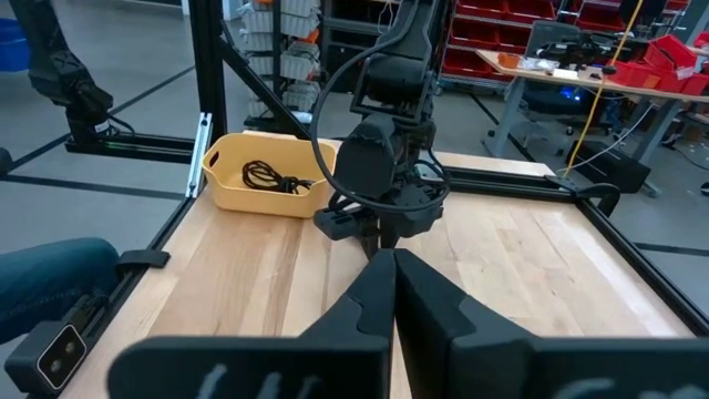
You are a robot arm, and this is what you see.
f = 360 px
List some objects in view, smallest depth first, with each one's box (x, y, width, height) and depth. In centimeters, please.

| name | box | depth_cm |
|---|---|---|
| wooden desk | [61, 154, 630, 245] | 53.7 |
| yellow plastic bin | [203, 134, 134, 84] | 58.9 |
| coiled black cable | [243, 161, 71, 33] | 59.6 |
| red storage bin | [655, 70, 32, 23] | 216.1 |
| red storage bin | [644, 35, 53, 36] | 217.8 |
| red storage bin | [608, 61, 53, 28] | 219.3 |
| wooden desk | [475, 50, 234, 146] | 245.2 |
| black box | [574, 141, 76, 52] | 251.8 |
| black office chair | [521, 21, 72, 135] | 284.1 |
| red storage bin | [575, 6, 50, 25] | 361.6 |
| red storage bin | [499, 27, 32, 27] | 372.8 |
| red storage bin | [450, 19, 50, 31] | 373.0 |
| red storage bin | [442, 49, 49, 29] | 390.7 |

